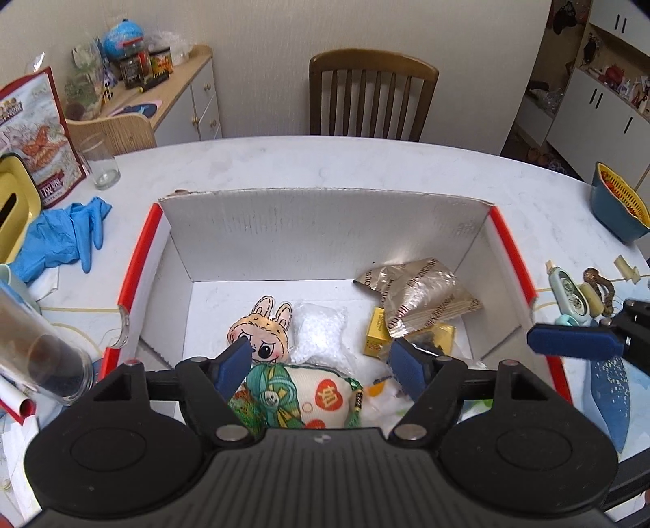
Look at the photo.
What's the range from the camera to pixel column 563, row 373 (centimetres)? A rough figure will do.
The camera is 14 cm from pixel column 563, row 373.
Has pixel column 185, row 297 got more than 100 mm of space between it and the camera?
Yes
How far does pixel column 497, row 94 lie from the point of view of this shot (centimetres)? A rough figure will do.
Maybe 97 cm.
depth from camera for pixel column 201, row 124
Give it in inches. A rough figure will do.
I'd say 30 in.
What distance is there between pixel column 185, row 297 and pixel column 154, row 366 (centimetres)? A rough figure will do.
They're about 9 cm apart.
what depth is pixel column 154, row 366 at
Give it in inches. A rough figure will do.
The depth is 7 in.
